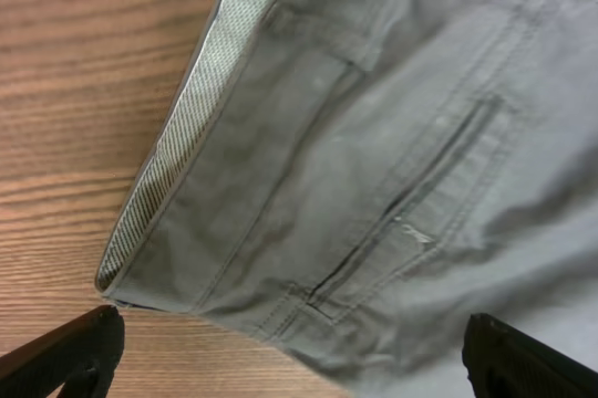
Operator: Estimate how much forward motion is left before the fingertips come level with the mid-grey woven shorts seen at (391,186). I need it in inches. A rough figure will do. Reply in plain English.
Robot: Moving straight along its axis, the tool tip reaches the level of the mid-grey woven shorts after 3 in.
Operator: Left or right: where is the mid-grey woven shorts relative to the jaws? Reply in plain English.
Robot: The lateral correction needed for the mid-grey woven shorts is to the right.
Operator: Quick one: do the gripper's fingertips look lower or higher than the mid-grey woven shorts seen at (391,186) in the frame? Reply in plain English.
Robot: The gripper's fingertips are lower in the frame.
